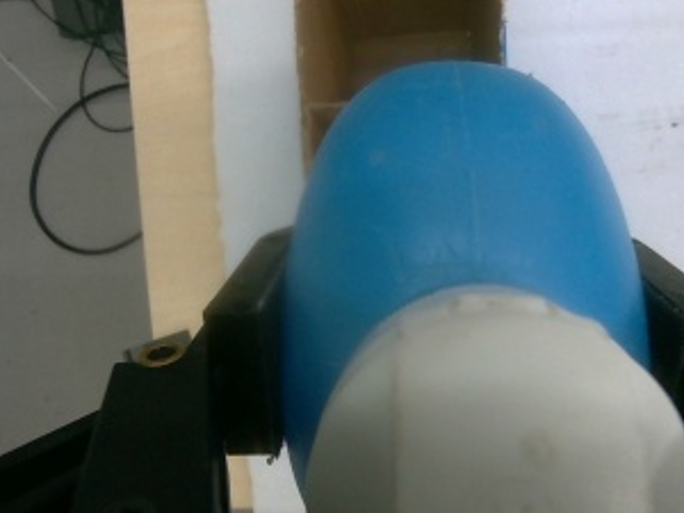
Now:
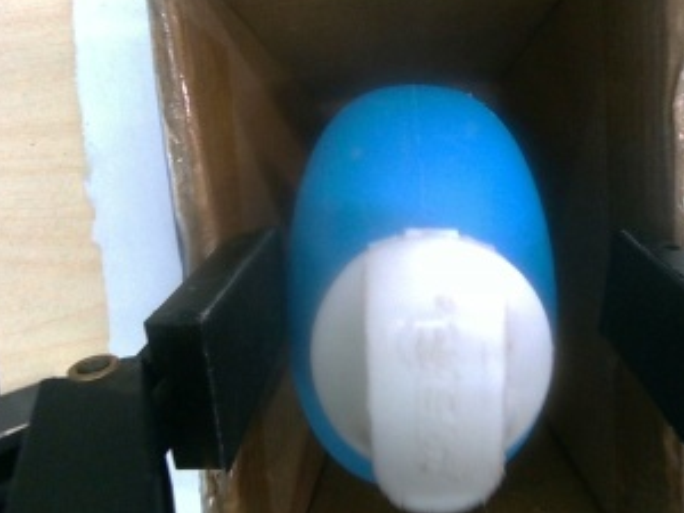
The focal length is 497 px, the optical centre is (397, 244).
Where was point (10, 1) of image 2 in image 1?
[173, 89]
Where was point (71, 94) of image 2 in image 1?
[207, 146]
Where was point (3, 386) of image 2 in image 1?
[155, 334]
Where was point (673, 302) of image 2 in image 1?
on the gripper
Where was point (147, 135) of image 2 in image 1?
[255, 173]
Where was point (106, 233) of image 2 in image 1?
[227, 235]
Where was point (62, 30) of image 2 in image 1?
[204, 107]
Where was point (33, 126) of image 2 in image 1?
[182, 166]
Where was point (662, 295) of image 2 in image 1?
on the gripper
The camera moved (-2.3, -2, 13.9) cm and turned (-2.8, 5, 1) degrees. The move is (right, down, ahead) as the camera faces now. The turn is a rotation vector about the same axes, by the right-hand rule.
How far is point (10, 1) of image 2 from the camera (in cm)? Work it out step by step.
In image 1: (173, 89)
Lens distortion: small
Corrected for the turn = (173, 89) rotated by (2.8, -5, -1) degrees = (111, 59)
Disparity in x = 111 − 10 = 101 px
Pixels from centre = 111 − 397 = -286 px
Depth = (focal length × move right − pixels from centre × move ahead) / disparity = (497 × (-2.3) − (-286) × 13.9) / 101 = (-1143.1 − (-3975.4)) / 101 = 2832.3 / 101 = 28.0 cm
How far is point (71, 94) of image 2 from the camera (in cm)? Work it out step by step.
In image 1: (207, 146)
Lens distortion: small
Corrected for the turn = (207, 146) rotated by (2.8, -5, -1) degrees = (151, 120)
Disparity in x = 151 − 71 = 80 px
Pixels from centre = 151 − 397 = -246 px
Depth = (focal length × move right − pixels from centre × move ahead) / disparity = (497 × (-2.3) − (-246) × 13.9) / 80 = (-1143.1 − (-3419.4)) / 80 = 2276.3 / 80 = 28.5 cm
